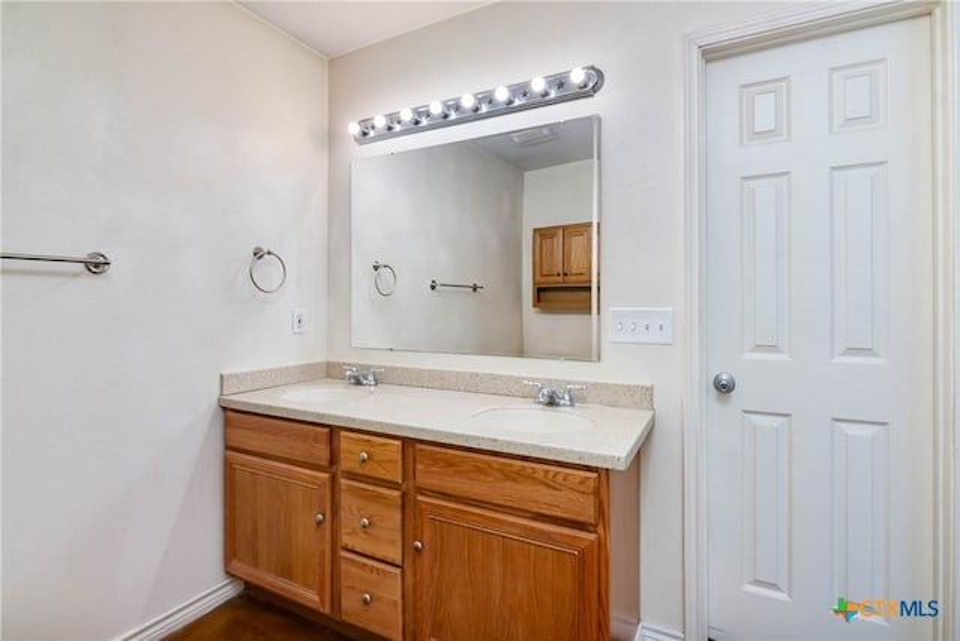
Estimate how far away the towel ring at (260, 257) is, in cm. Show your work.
Edges: (268, 248), (268, 294)
True span ≈ 19.3 cm
Span in the image = 294 - 248 = 46 px
Focal length ≈ 460 px
Depth = focal length · true span / span in the image = 460 · 19.3 / 46 = 193.0 cm
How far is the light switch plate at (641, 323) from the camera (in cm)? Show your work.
Edges: (609, 325), (673, 326)
True span ≈ 21.7 cm
Span in the image = √((673 - 609)² + (326 - 325)²) = 64 px
Depth = focal length · true span / span in the image = 460 · 21.7 / 64 = 156.0 cm
